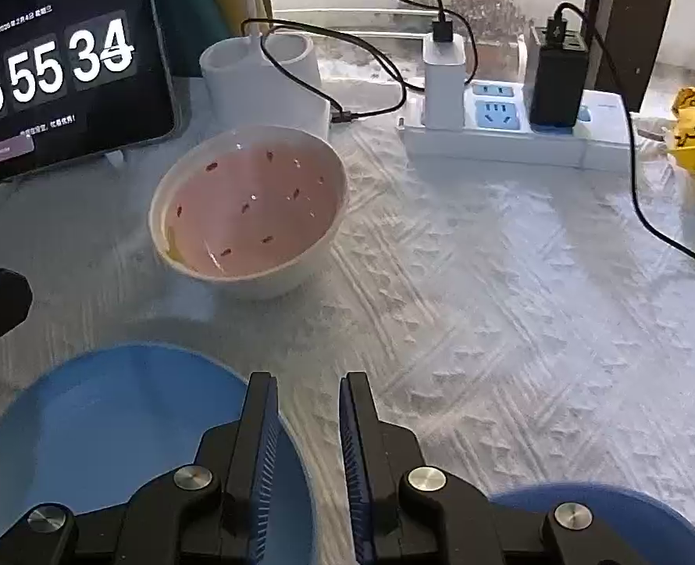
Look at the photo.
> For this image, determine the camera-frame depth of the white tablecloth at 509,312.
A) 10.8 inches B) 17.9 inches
A
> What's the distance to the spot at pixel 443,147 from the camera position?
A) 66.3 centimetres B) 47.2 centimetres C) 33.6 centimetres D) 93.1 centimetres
C
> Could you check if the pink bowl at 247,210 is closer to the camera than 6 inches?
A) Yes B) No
B
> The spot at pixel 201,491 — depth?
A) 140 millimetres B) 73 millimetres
B
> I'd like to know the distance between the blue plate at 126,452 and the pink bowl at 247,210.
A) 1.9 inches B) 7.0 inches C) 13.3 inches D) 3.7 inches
B
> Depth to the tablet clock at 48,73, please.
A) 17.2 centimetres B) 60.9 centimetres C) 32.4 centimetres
C
